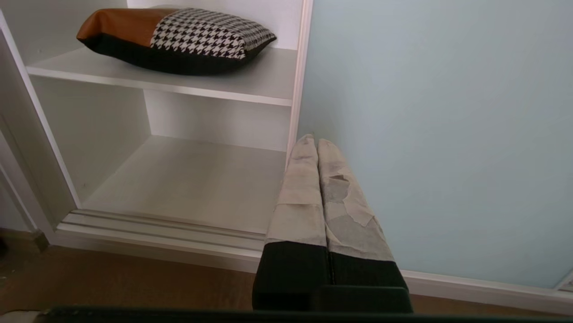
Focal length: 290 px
1. What is the direct line distance between the spot at [204, 257] and the brown floor at [111, 282], in centimetres? Don't guess: give not visible if it isn't shown.
Around 25.8 centimetres.
2. Say the depth of the spot at [564, 216]. Use centimetres.
That's 67.5 centimetres.
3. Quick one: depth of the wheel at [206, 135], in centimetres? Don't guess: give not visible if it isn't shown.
not visible
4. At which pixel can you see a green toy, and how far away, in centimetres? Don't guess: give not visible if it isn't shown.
not visible
